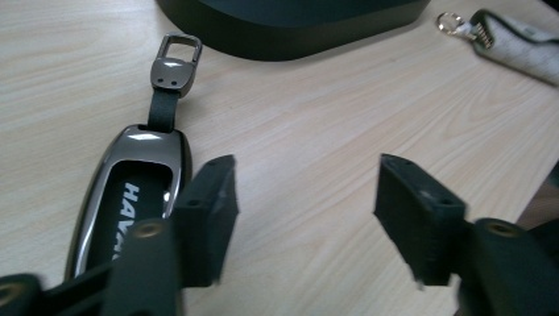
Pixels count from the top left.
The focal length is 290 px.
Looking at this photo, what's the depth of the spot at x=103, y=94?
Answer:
0.157 meters
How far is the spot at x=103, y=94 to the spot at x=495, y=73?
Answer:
0.347 meters
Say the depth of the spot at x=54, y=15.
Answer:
0.173 meters
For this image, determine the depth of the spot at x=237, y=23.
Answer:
0.176 meters
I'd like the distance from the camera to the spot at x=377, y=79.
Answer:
0.230 meters
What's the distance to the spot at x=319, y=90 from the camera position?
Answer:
0.205 meters
